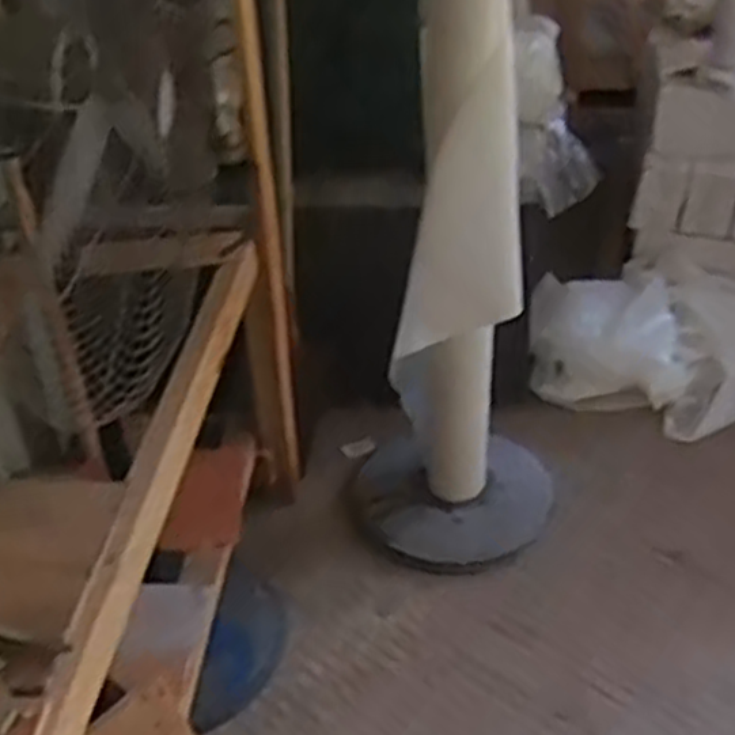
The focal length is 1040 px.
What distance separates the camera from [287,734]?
1.754 metres

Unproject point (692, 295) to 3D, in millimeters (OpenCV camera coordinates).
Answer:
(886, -197, 2793)

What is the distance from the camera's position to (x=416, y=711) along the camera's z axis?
1.797 m

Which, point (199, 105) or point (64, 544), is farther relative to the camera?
point (199, 105)

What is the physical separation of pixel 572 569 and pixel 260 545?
633mm

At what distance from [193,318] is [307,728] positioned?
2.401 ft

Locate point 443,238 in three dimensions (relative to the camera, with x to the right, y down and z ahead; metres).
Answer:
(0.129, -0.218, 1.765)

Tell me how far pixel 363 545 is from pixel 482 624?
333 mm

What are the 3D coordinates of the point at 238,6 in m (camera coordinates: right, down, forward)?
(-0.201, -0.566, 1.677)

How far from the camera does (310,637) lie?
1.948 m

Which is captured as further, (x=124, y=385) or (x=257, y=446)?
(x=257, y=446)

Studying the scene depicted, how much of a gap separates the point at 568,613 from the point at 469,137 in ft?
3.003

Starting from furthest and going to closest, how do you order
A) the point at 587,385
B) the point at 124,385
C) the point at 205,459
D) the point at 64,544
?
1. the point at 587,385
2. the point at 205,459
3. the point at 124,385
4. the point at 64,544

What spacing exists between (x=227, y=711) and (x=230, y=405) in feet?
1.991

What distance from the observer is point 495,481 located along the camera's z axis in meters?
2.269

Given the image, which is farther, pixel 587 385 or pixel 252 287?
pixel 587 385

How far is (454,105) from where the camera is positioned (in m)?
1.638

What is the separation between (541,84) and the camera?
2514mm

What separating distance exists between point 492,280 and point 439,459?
56.7cm

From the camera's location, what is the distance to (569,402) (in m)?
2.520

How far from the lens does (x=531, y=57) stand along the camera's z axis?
8.033 ft

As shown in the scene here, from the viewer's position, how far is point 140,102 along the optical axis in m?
1.337

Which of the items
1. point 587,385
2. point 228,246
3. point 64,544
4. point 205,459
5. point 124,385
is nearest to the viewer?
point 64,544
